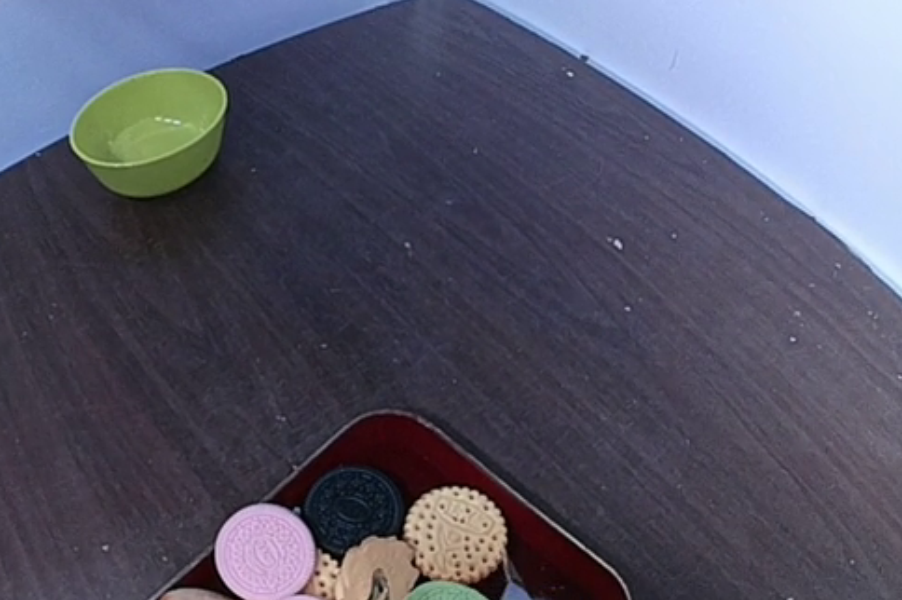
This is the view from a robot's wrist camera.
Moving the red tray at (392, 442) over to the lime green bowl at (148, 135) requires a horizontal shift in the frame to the left.
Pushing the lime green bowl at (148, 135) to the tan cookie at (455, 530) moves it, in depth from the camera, closer
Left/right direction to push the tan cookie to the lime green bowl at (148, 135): left.
